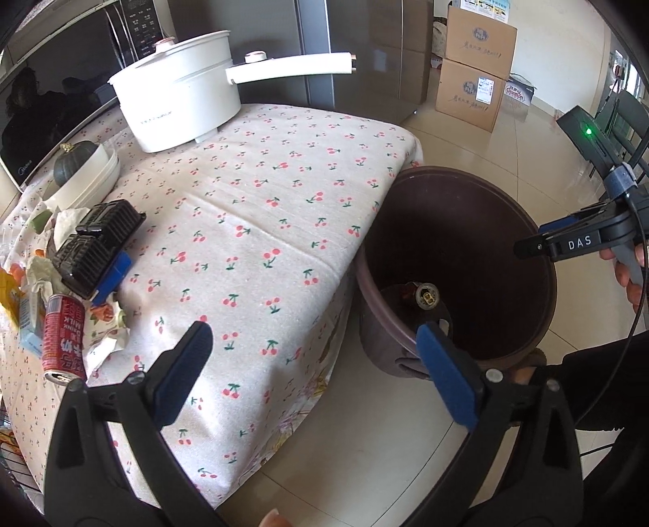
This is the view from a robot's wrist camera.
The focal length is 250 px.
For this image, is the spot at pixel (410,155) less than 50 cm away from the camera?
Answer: yes
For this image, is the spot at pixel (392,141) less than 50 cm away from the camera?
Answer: yes
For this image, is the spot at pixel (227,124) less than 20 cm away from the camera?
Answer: no
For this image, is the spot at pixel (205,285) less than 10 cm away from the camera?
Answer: no
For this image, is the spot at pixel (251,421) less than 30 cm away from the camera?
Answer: yes
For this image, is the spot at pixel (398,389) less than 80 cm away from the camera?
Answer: yes
